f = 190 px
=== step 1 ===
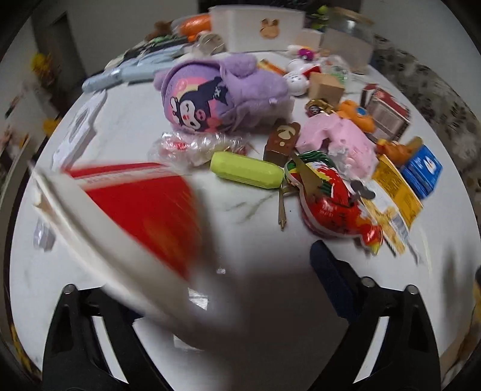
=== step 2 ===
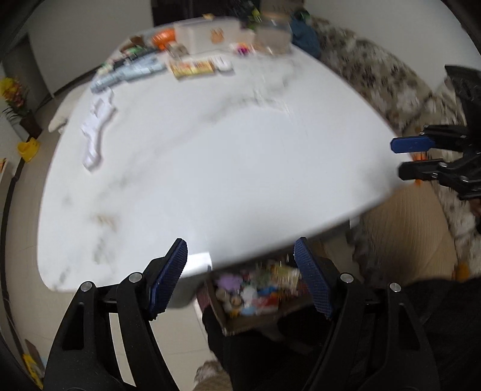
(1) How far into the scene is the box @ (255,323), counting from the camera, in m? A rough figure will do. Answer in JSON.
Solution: {"value_m": 0.46}
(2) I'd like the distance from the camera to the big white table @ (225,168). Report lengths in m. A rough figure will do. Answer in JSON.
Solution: {"value_m": 0.24}
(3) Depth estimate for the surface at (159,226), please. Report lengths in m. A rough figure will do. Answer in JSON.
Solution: {"value_m": 0.20}
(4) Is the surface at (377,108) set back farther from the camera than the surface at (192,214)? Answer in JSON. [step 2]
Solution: {"value": true}
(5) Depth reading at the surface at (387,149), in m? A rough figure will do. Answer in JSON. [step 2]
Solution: {"value_m": 0.29}
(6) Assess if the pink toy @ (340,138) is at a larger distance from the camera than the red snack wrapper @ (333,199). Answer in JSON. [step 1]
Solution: {"value": true}
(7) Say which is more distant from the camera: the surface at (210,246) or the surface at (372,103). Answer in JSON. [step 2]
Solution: {"value": "surface at (372,103)"}
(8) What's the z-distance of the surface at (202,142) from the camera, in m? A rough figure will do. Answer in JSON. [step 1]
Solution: {"value_m": 0.12}
